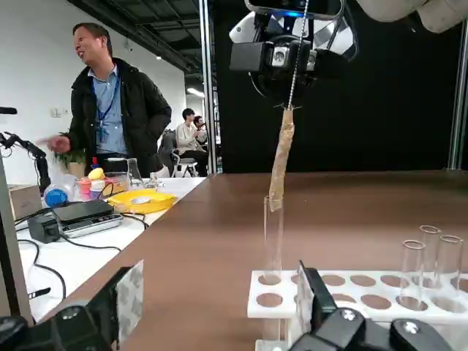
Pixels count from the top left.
* **the test tube seen at (410, 299) up/down from approach axis (gripper frame):** down 59 mm
* **the test tube seen at (410, 299) left or right of hand:** right
* **tool tip to the test tube seen at (410, 299) along axis:** 74 mm
